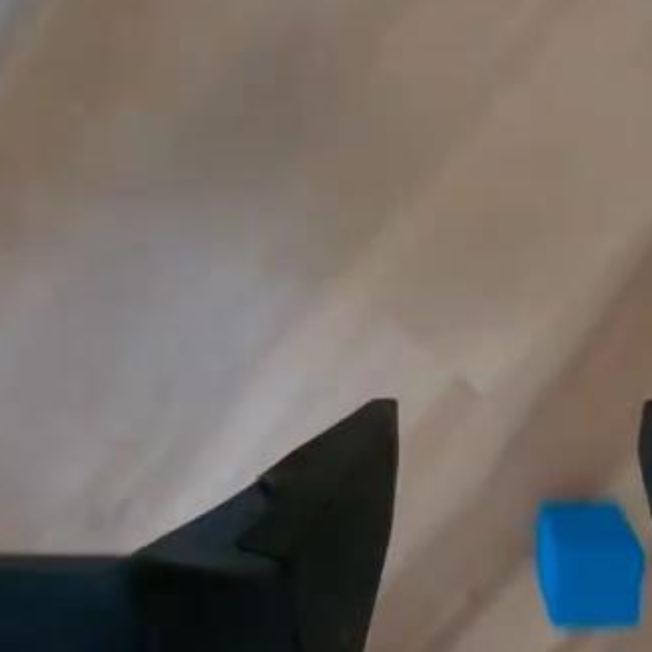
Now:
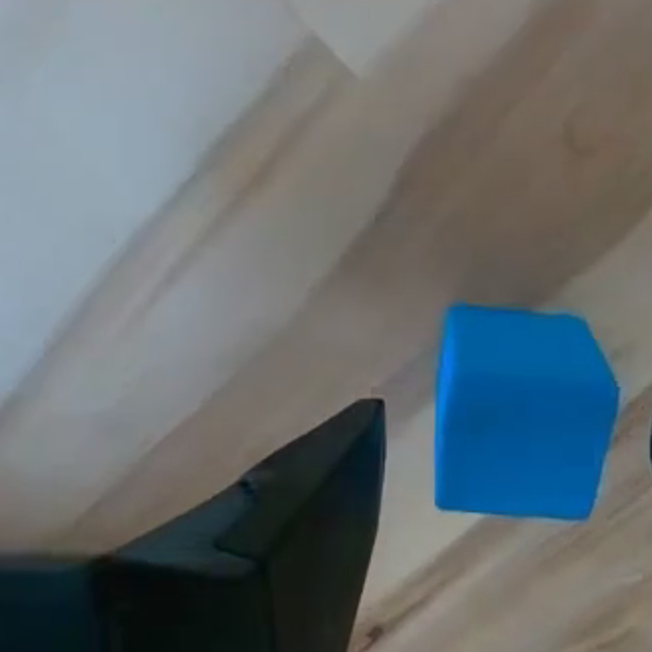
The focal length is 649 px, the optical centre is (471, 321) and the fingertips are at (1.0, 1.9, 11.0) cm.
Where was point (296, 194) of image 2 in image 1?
[452, 456]
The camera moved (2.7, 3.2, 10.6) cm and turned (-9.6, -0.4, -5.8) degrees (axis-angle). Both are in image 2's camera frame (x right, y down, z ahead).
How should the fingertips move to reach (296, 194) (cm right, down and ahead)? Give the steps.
Match in image 1: (452, 456)
Lens distortion: small
Corrected for the turn = (452, 456) rotated by (9.6, 0.4, 5.8) degrees = (449, 343)
Shift in x = 449 - 296 = 153 px
Pixels from centre = 449 - 471 = -22 px
Depth = (focal length · move right - pixels from centre · move ahead) / shift = (649 · 2.7 - (-22) · 10.6) / 153 = (1752.3 - (-233.2)) / 153 = 1985.5 / 153 = 13.0 cm
Right of the camera = (x - centre x) · depth / focal length = (296 - 471) · 13.0 / 649 = -3.5 cm
Down from the camera = (y - centre y) · depth / focal length = (194 - 321) · 13.0 / 649 = -2.5 cm
From the fingertips = (right, down, depth) - fingertips = (-3.5, -2.5, 13.0) - (1.0, 1.9, 11.0) = (-4.5, -4.4, 2.0) cm
Is that point where the fingertips would close? no
